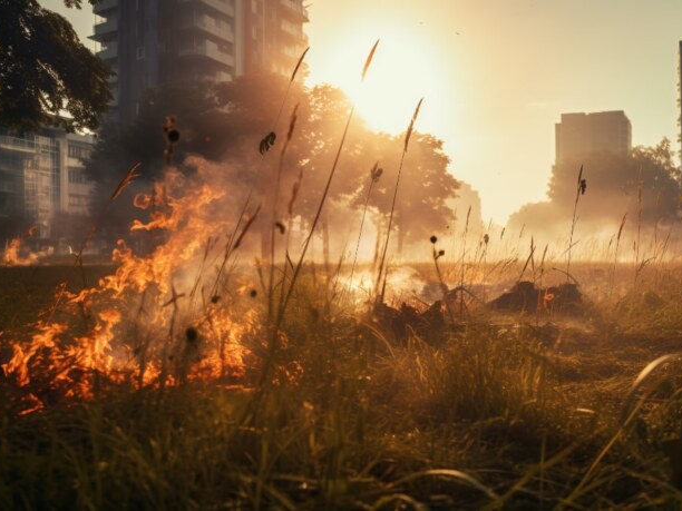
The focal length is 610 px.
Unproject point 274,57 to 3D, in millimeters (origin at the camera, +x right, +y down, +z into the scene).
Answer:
(-7651, -22940, 71185)

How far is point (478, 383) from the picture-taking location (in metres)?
2.71

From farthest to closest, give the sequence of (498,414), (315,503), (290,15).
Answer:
(290,15)
(498,414)
(315,503)

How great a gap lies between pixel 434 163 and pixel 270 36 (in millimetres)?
39250

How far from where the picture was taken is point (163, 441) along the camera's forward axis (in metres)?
1.90

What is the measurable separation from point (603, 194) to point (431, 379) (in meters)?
60.1

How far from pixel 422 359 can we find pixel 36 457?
196 cm

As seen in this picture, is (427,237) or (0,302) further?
(427,237)

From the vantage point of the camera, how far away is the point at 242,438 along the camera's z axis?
80.3 inches

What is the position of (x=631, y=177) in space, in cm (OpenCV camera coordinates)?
(2707, -727, 5667)

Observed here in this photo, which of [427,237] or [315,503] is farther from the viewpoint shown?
[427,237]

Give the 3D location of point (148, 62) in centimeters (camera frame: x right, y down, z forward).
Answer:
(-1878, -1885, 6046)

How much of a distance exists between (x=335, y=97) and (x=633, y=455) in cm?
3060

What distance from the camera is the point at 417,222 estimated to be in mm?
40368

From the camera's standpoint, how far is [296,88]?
30.6m

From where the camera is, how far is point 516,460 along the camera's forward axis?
2.15 m

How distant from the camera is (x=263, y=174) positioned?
2354 cm

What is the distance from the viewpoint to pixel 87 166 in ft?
119

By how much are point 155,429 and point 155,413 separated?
76mm

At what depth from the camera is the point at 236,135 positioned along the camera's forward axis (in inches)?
1106

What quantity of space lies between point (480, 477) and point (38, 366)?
214 centimetres

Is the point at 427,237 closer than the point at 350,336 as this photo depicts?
No

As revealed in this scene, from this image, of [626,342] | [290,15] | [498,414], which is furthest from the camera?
[290,15]
